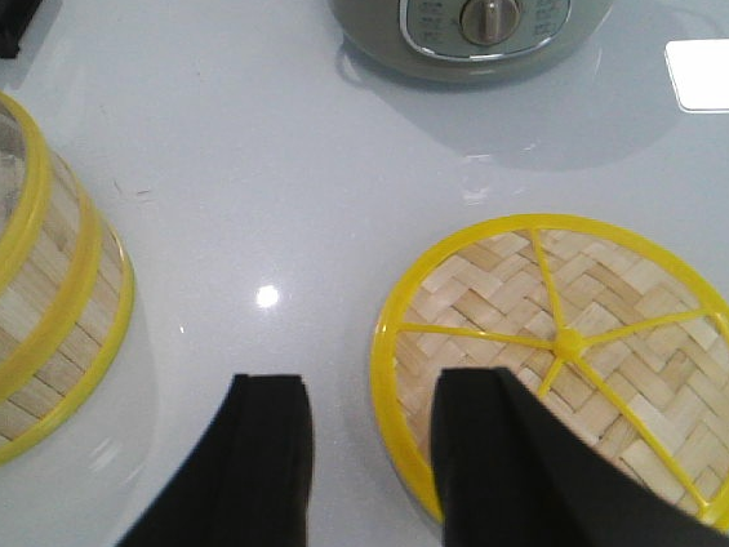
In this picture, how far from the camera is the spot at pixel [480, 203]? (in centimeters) Maybe 46.9 cm.
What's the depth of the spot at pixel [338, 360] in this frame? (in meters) I'd say 0.413 m.
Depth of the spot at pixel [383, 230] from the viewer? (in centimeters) Roughly 46.3 cm from the viewpoint.
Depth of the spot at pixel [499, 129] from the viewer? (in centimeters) Its depth is about 50.5 cm.
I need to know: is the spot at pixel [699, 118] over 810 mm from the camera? No
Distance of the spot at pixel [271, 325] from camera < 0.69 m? Yes
